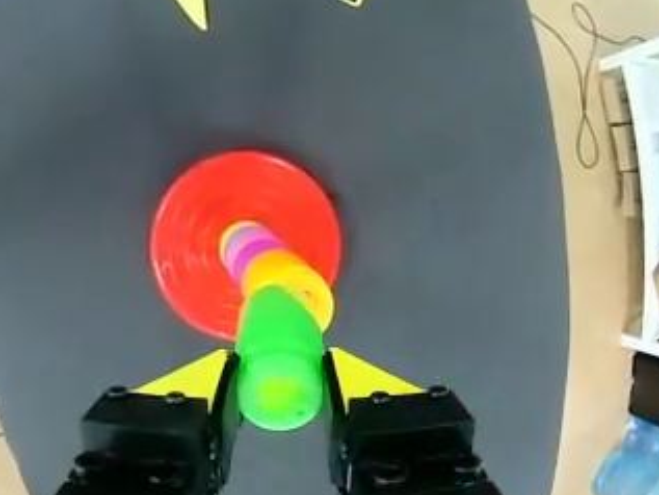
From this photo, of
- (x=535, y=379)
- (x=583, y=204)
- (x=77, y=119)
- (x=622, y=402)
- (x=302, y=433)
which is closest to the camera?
(x=77, y=119)

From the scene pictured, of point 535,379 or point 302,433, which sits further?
point 535,379

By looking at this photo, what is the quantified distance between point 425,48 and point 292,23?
0.145 m

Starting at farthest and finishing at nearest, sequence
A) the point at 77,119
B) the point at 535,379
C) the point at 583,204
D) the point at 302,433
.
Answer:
the point at 583,204
the point at 535,379
the point at 302,433
the point at 77,119

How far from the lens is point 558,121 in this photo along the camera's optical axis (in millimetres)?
1336

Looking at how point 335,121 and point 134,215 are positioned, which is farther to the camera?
point 335,121

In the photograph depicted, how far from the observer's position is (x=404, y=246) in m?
0.441

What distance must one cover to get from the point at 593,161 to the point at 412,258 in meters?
1.336

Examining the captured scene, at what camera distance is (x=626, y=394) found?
159.8 cm

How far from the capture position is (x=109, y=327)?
0.375 metres

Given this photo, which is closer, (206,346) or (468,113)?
(206,346)

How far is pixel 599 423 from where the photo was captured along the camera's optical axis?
1.574 meters

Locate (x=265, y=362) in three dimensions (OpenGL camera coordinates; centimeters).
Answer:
(-1.5, -2.7, -10.0)

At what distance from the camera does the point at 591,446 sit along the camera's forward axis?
62.47 inches

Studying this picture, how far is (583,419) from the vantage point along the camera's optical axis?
1535mm

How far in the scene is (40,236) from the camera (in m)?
0.349

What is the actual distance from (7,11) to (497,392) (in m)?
0.703

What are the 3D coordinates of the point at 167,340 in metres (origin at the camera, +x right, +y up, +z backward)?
(-0.151, -0.090, -0.390)

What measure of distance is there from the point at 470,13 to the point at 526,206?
23.4 cm

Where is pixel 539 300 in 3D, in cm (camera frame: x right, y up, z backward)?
(25.9, -7.1, -49.8)

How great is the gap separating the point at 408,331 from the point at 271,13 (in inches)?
13.85

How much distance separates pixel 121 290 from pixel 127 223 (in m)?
0.063

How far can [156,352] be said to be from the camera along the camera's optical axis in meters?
0.389
